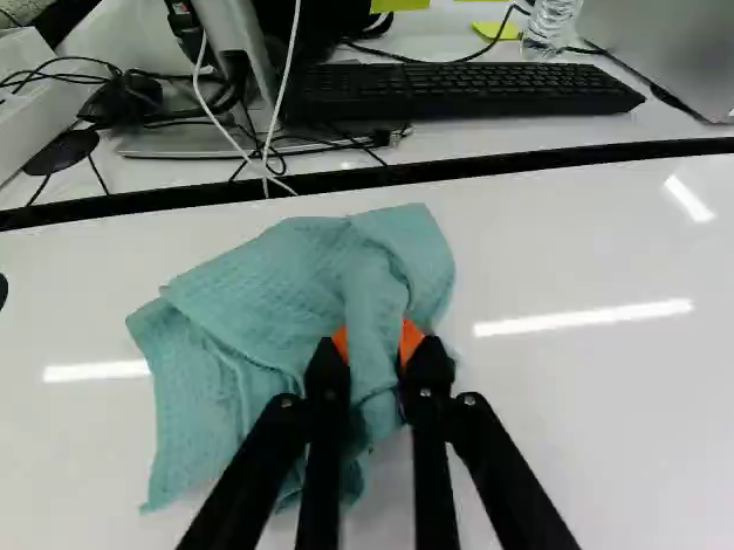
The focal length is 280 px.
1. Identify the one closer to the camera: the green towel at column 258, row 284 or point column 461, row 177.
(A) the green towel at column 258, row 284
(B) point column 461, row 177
A
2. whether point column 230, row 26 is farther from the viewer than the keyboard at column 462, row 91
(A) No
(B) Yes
A
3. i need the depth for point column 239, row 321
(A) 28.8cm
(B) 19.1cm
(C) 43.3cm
B
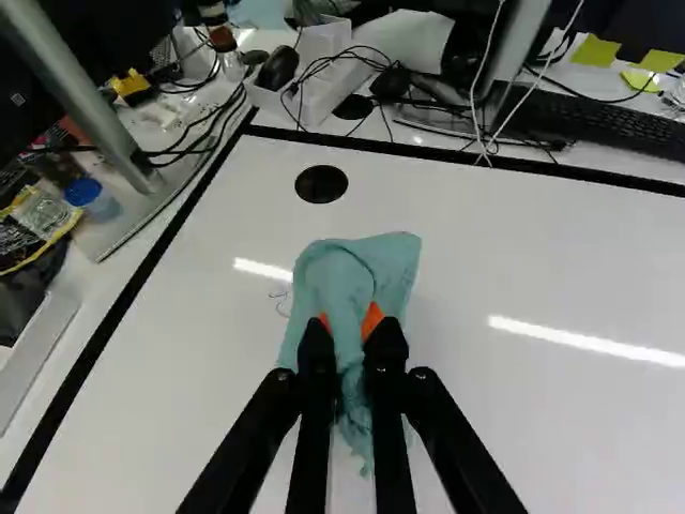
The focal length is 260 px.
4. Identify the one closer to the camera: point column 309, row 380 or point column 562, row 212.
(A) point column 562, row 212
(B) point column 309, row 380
B
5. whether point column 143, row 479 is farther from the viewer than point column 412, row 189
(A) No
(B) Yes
A
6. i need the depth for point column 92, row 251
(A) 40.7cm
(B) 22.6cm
A
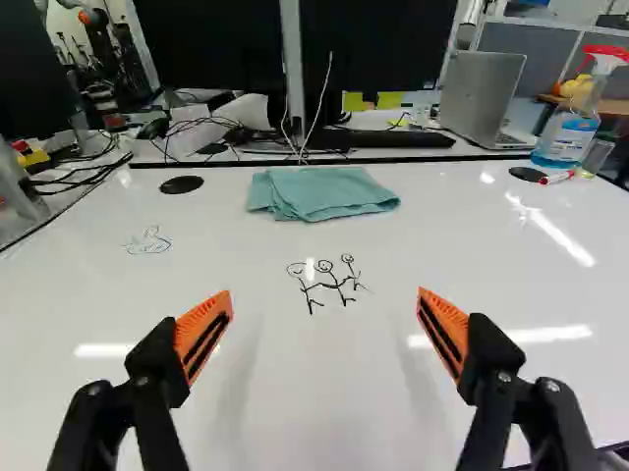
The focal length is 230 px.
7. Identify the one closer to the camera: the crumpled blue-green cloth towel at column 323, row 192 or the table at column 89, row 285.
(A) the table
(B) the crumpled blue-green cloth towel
A
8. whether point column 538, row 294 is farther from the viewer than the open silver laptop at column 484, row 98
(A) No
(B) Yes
A
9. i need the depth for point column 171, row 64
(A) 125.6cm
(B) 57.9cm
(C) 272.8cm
B
